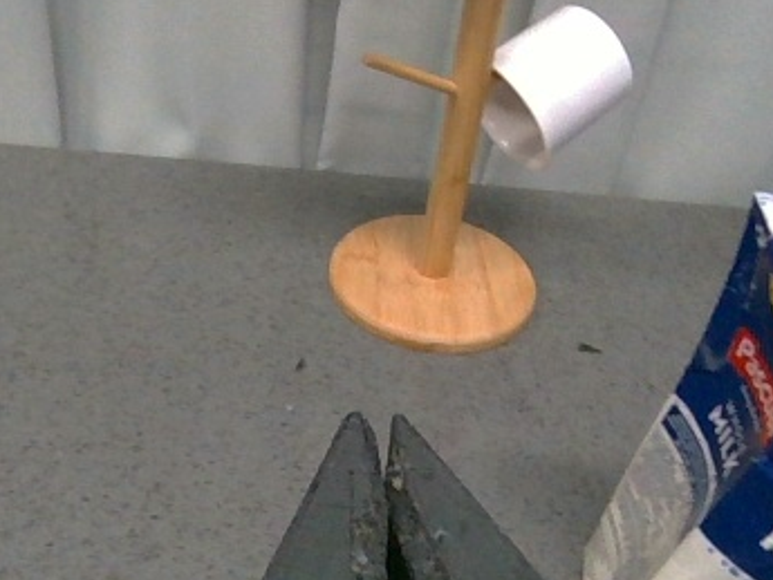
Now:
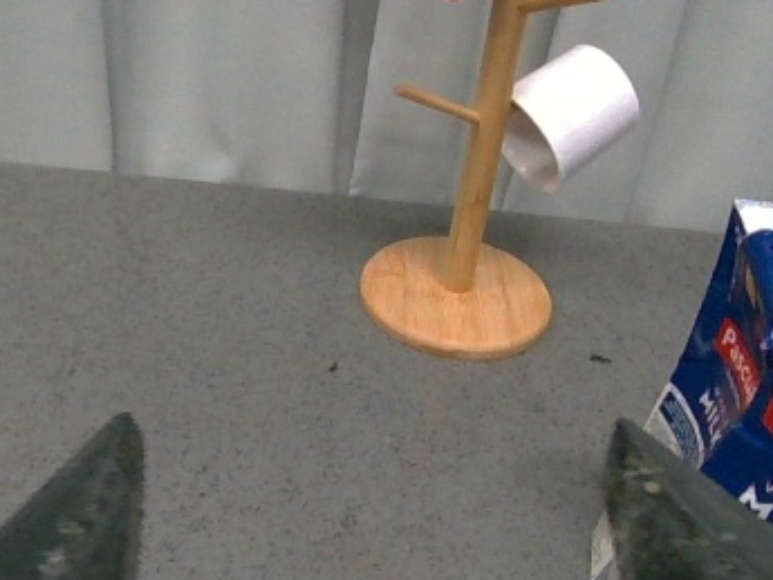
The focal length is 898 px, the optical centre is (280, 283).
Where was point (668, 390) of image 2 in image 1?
[673, 402]
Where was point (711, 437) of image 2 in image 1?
[724, 462]
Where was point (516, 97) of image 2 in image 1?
[497, 64]
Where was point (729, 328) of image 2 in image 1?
[745, 338]
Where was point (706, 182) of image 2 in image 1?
[699, 150]
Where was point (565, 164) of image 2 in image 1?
[552, 138]
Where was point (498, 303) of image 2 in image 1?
[478, 289]
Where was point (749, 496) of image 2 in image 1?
out of view
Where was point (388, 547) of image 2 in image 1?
hidden
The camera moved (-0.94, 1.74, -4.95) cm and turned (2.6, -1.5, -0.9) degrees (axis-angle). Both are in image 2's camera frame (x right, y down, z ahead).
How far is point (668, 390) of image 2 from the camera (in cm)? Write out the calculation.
In image 1: (673, 402)
Lens distortion: small
Corrected for the turn = (673, 402) rotated by (-2.6, 1.5, 0.9) degrees = (702, 452)
Disparity in y = 452 - 390 = 62 px
Pixels from centre = 452 - 283 = 169 px
Depth = (focal length · move down - pixels from centre · move ahead) / disparity = (898 · 1.74 - 169 · (-4.95)) / 62 = (1562.52 - (-836.55)) / 62 = 2399.07 / 62 = 38.7 cm
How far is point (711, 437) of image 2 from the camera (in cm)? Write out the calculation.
In image 1: (724, 462)
Lens distortion: small
Corrected for the turn = (724, 462) rotated by (-2.6, 1.5, 0.9) degrees = (755, 515)
Disparity in y = 515 - 437 = 78 px
Pixels from centre = 515 - 283 = 232 px
Depth = (focal length · move down - pixels from centre · move ahead) / disparity = (898 · 1.74 - 232 · (-4.95)) / 78 = (1562.52 - (-1148.4)) / 78 = 2710.92 / 78 = 34.8 cm
